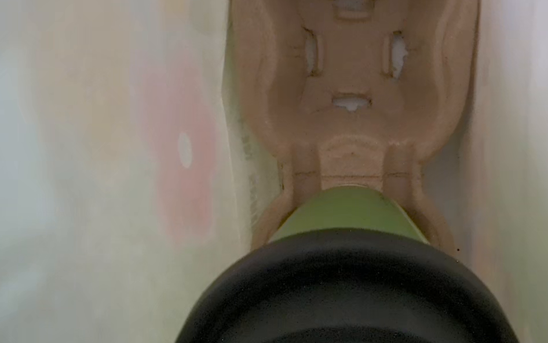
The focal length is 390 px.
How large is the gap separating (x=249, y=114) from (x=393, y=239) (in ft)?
0.405

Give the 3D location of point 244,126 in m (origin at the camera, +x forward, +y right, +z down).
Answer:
(0.210, -0.012, -0.020)

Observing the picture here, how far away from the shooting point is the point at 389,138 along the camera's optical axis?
0.586 feet

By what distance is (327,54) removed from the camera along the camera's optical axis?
18.9cm

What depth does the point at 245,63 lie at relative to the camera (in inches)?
7.33

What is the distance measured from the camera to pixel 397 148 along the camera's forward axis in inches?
6.97

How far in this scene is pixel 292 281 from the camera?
0.255 feet

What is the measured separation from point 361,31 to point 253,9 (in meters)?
0.049

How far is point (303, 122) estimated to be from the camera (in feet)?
0.621

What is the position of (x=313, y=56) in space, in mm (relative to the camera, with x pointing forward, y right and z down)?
(194, 21, -50)

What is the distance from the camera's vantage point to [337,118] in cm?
18.7

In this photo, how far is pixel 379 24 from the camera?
18.3cm

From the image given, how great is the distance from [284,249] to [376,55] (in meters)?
0.133

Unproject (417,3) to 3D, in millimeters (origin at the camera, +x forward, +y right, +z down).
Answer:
(173, 65, -69)

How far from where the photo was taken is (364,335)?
0.062 metres
